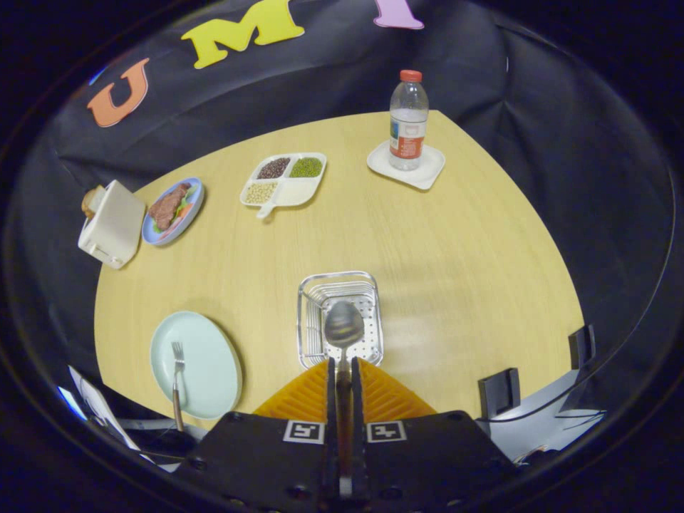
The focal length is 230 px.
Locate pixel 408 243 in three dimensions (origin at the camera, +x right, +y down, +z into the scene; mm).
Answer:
(96, -22, 324)

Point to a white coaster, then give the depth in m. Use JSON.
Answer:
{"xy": [432, 168], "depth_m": 0.379}

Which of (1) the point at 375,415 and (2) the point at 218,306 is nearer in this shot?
(1) the point at 375,415

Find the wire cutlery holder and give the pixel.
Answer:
(313,293)

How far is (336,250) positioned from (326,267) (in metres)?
0.033

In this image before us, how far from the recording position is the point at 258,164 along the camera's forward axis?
49.0 cm

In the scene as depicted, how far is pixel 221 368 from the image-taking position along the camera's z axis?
263 millimetres

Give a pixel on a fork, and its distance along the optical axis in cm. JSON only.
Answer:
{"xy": [178, 368], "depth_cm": 26.3}

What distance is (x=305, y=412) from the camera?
0.076m

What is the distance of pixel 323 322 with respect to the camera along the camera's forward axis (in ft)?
0.889

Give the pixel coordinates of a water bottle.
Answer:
(408, 122)

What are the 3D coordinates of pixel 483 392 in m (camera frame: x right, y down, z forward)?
(0.172, 0.191, 0.191)

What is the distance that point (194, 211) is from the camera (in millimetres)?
416

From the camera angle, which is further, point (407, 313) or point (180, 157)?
point (180, 157)

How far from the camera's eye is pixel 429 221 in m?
0.335

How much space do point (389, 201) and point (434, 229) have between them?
93 millimetres

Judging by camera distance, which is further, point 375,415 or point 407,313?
point 407,313

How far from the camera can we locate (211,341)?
283 mm

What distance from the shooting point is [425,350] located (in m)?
0.247

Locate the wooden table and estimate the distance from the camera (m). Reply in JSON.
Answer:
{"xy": [444, 249], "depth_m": 0.309}

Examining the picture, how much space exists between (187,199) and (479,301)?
0.640 meters

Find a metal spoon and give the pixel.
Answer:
(345, 325)

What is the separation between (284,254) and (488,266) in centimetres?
30.9
